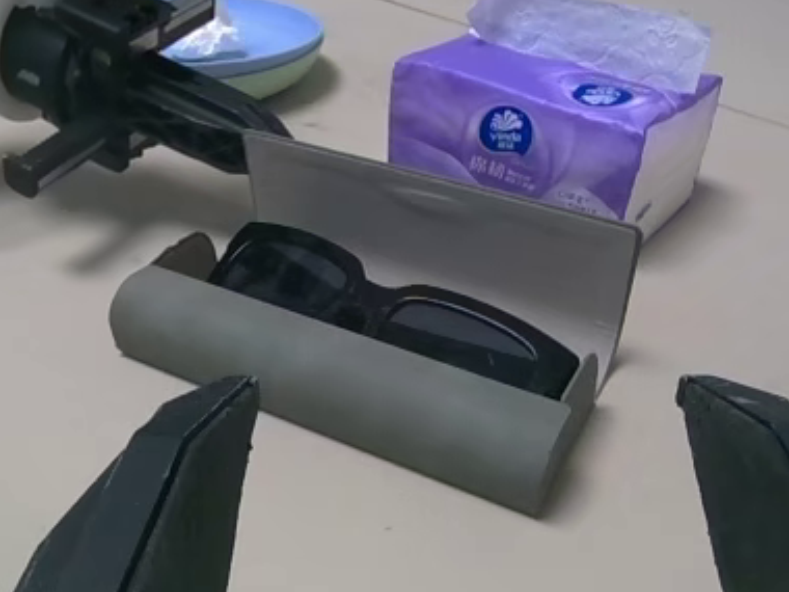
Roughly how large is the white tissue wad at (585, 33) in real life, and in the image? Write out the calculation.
Actual size ≈ 10.7 cm
Endpoints: (471, 8), (705, 60)
Size in pixels = √((705 - 471)² + (60 - 8)²) = 240 px
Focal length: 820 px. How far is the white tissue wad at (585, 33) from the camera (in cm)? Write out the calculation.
Distance from the camera = focal length · actual size / size in pixels = 820 · 10.7 / 240 = 36.6 cm
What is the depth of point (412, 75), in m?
0.36
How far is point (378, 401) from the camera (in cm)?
23.7
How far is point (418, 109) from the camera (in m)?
0.36
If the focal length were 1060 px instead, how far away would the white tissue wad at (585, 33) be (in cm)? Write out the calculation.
Distance from the camera = focal length · actual size / size in pixels = 1060 · 10.7 / 240 = 47.3 cm
